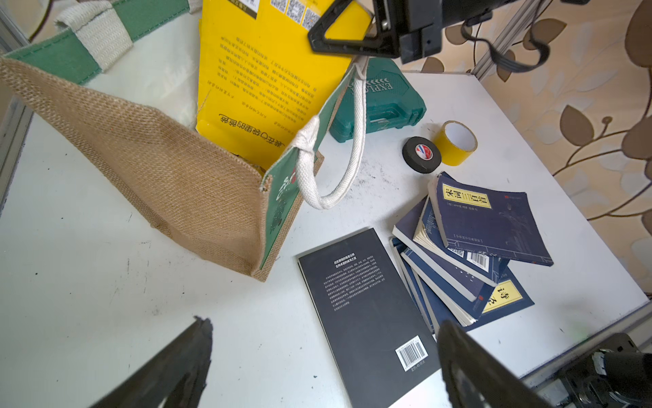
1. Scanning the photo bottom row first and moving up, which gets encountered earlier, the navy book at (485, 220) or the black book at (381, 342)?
The black book.
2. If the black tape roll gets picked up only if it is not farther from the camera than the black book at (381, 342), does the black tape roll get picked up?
No.
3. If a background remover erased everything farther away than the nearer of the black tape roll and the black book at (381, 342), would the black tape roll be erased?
Yes.
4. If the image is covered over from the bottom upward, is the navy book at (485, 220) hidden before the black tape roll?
Yes.
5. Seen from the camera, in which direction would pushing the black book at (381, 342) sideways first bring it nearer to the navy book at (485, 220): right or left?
Right.
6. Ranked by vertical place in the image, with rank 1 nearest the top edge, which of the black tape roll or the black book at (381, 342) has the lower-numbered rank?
The black tape roll.
